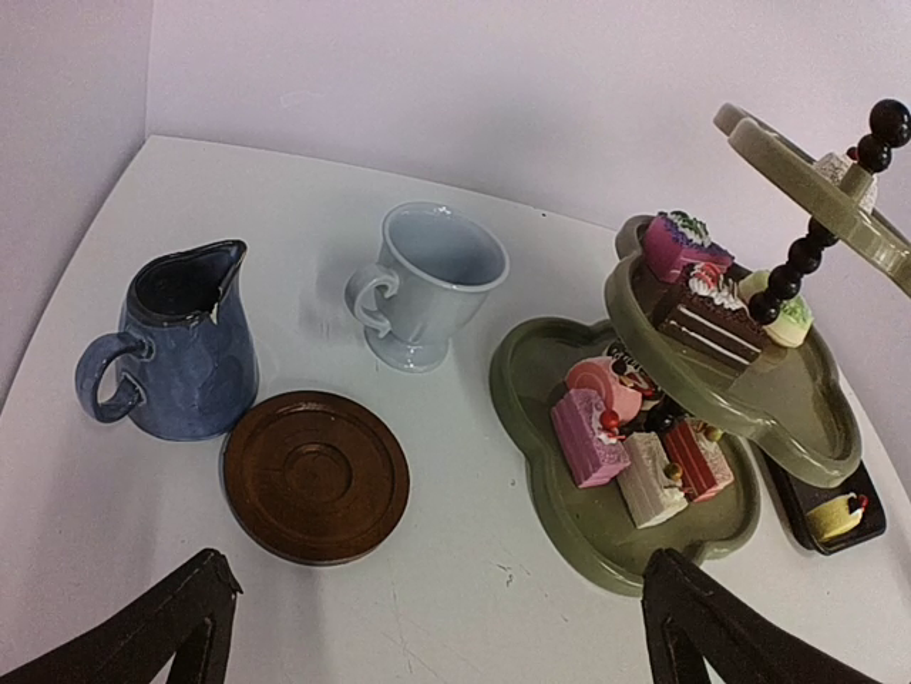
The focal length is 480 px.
Prompt: Suppose the dark blue mug at pixel 181,348 gets bumped rightward in the photo. Does that move it toward the centre?
Response: yes

Prompt: A person faces the camera. To push the dark blue mug at pixel 181,348 toward the pale mug at pixel 424,281, which way should they slide it, their left or right?
Response: left

